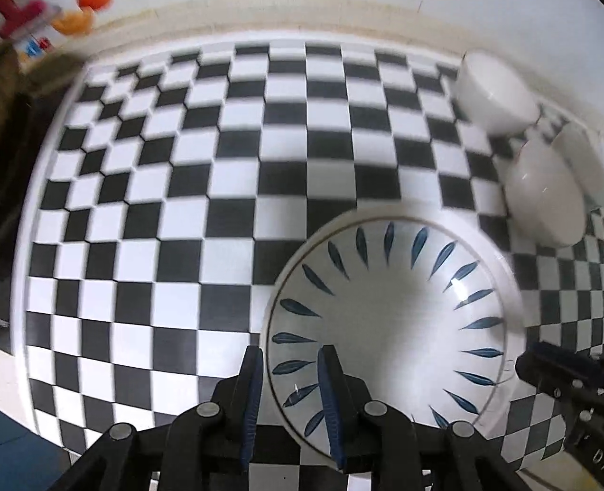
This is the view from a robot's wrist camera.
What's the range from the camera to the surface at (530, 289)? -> 24.4 cm
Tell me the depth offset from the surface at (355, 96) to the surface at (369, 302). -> -7.6 cm
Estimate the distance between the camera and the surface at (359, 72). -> 30.5 cm
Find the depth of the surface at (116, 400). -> 20.1 cm
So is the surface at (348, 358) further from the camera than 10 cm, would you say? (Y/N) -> Y
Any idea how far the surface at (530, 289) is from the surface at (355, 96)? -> 28.6 cm
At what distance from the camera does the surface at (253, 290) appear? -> 23.4 cm
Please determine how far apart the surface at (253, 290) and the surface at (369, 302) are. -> 9.4 cm
